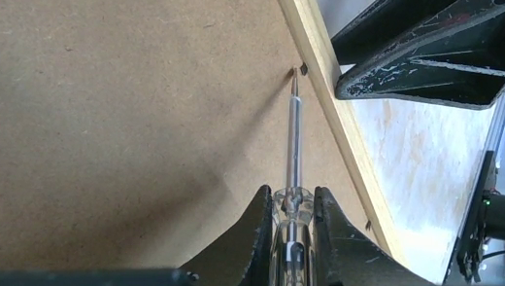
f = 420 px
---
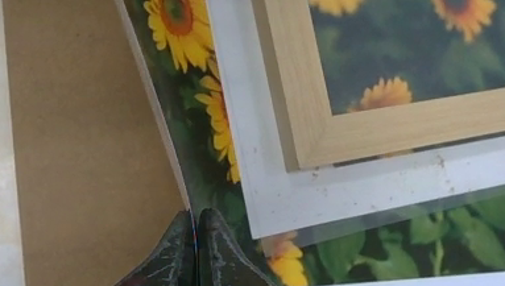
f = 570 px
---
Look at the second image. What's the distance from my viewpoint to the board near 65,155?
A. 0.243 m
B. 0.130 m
A. 0.243 m

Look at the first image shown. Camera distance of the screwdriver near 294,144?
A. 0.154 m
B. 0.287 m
A. 0.154 m

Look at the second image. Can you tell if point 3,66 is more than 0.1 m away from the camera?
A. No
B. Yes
B. Yes

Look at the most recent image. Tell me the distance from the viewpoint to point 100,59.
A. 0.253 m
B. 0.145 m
A. 0.253 m

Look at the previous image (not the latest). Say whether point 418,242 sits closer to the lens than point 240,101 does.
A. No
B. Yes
A. No

